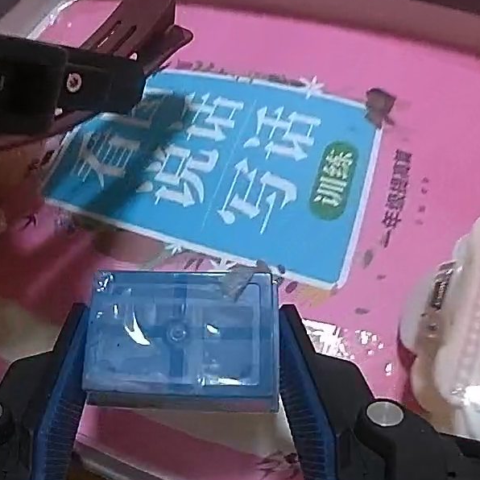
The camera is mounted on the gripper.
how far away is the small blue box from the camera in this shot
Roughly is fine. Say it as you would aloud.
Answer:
Four inches
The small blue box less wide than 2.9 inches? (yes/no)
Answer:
Yes
